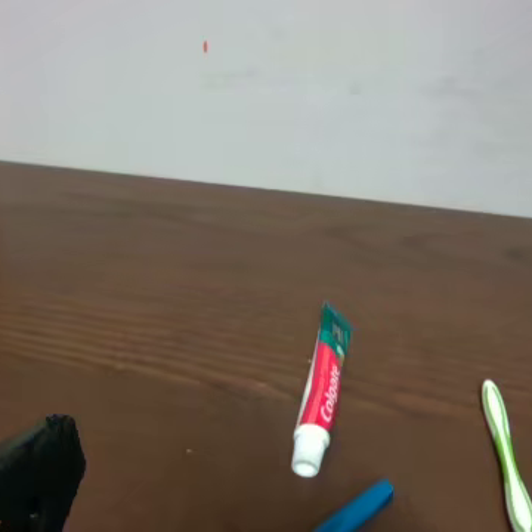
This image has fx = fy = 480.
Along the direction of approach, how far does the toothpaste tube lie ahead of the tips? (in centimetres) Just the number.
16.8
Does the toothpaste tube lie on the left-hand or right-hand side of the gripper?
right
